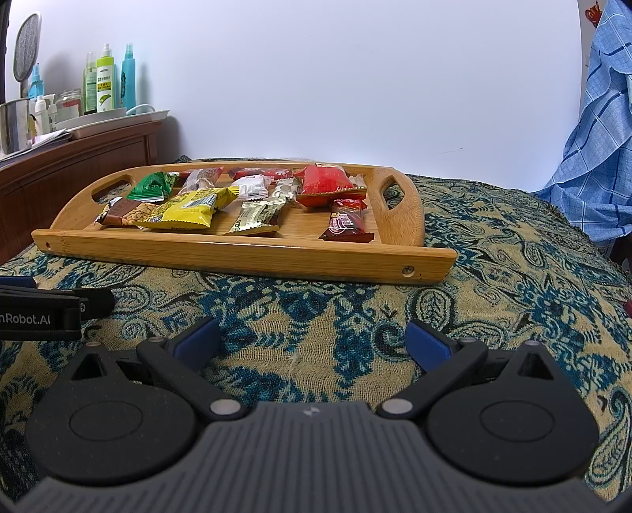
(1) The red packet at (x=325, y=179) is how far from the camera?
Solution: about 10.5 in
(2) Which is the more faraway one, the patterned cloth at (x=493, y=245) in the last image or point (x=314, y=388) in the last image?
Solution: the patterned cloth at (x=493, y=245) in the last image
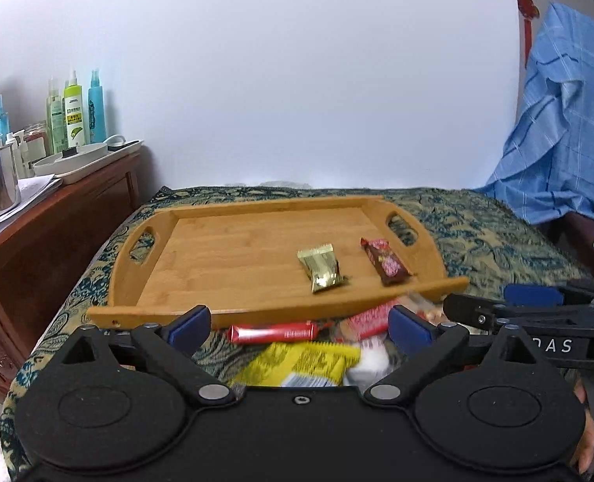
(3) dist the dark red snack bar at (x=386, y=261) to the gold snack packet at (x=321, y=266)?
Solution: about 2.7 in
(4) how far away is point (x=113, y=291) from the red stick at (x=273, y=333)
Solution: about 6.5 in
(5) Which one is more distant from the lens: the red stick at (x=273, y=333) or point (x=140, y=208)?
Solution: point (x=140, y=208)
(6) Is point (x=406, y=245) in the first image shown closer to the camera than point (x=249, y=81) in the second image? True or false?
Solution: true
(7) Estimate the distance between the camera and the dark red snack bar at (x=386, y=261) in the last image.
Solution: about 11.8 in
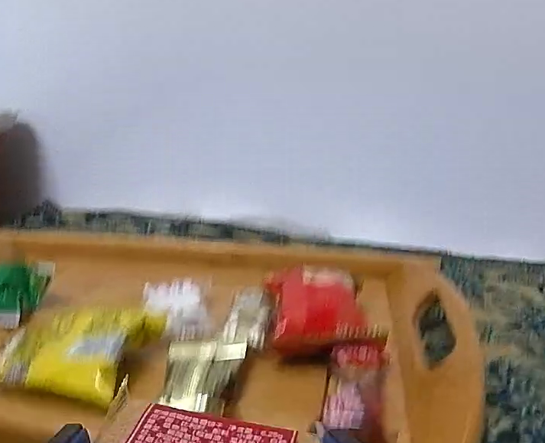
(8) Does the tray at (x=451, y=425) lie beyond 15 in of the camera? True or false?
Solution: false
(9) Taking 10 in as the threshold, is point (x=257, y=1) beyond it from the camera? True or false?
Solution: true
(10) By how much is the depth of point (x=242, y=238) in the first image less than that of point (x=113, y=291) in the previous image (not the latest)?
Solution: 2.4 in
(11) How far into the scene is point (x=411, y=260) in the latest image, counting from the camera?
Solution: about 16.2 in
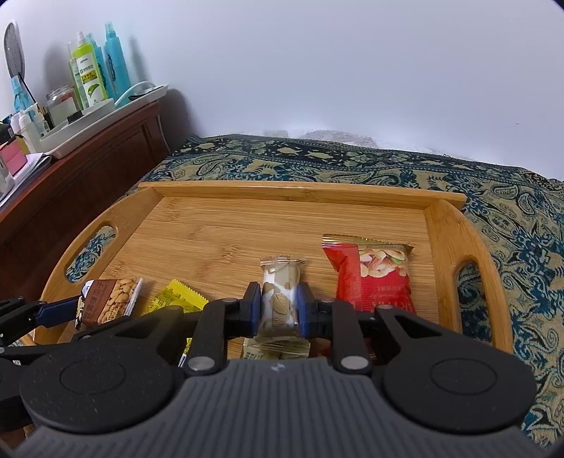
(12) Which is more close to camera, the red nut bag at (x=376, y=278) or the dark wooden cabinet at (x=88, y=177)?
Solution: the red nut bag
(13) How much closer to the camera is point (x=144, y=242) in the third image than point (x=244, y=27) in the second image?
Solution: 2.9 in
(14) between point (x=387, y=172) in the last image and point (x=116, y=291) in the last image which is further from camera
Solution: point (x=387, y=172) in the last image
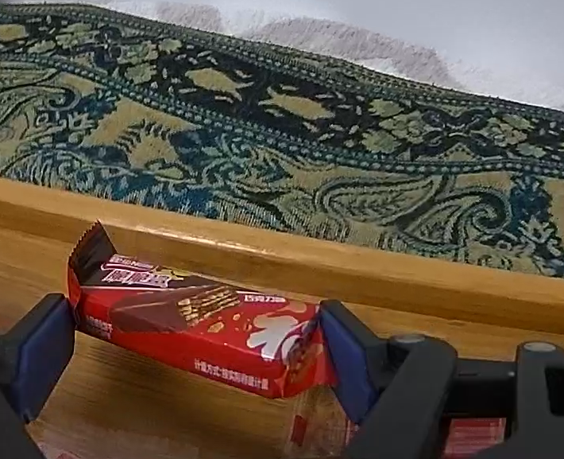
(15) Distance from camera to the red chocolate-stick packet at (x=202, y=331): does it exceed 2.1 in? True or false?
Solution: true
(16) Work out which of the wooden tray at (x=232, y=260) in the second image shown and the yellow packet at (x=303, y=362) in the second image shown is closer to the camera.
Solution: the yellow packet
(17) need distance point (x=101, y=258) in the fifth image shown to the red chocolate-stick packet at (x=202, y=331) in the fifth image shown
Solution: about 1.5 in
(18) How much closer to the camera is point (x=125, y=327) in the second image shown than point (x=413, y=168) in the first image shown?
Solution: 14.6 in
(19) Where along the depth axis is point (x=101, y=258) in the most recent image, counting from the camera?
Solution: about 6.0 in
